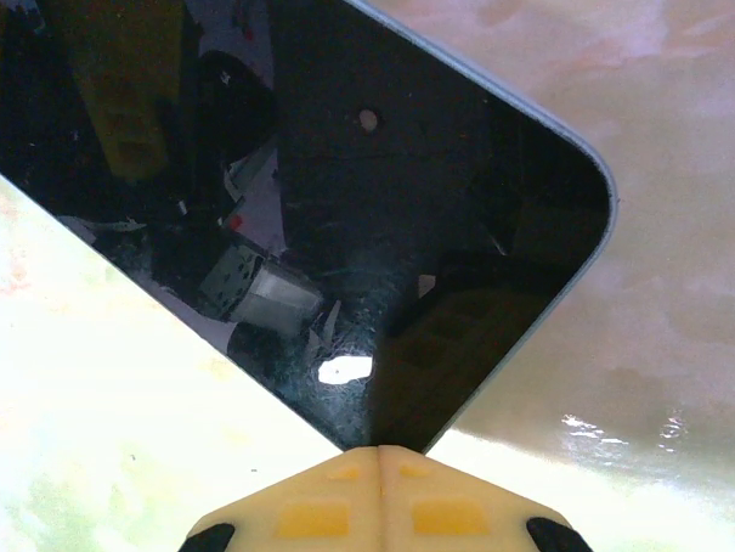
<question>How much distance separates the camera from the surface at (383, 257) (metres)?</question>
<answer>0.094 metres</answer>
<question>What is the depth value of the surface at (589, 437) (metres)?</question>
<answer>0.094 metres</answer>
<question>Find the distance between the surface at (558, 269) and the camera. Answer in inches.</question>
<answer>3.3 inches</answer>
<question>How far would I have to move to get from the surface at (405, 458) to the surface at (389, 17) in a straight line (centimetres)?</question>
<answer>8.0 centimetres</answer>
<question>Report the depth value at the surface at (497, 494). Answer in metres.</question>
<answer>0.069 metres</answer>
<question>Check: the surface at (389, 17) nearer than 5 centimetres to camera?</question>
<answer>no</answer>
